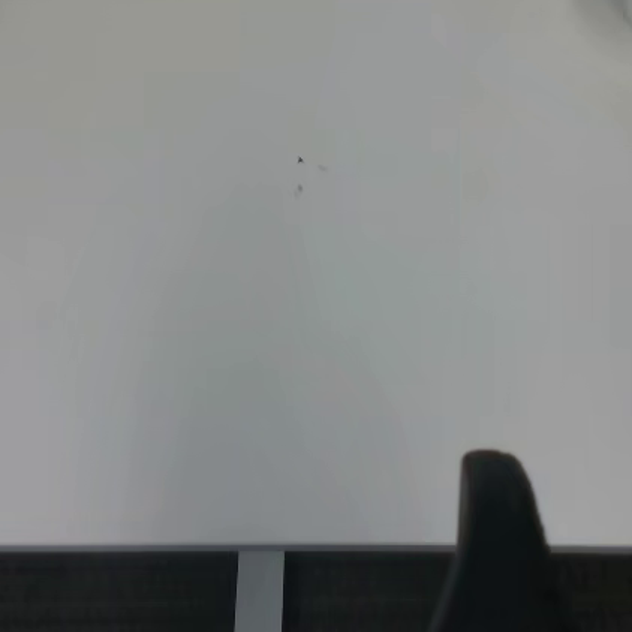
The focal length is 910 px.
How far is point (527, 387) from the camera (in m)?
0.50
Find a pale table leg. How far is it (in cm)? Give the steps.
Location: (261, 566)
Endpoints: (235, 602), (281, 604)
Span in the image = sqrt((281 - 235)^2 + (604 - 602)^2) = 46 px
Actual span: about 6.4 cm
Depth = focal length * actual span / span in the image = 910 * 6.4 / 46 = 126.6 cm
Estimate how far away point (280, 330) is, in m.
0.52
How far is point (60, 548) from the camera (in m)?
0.48
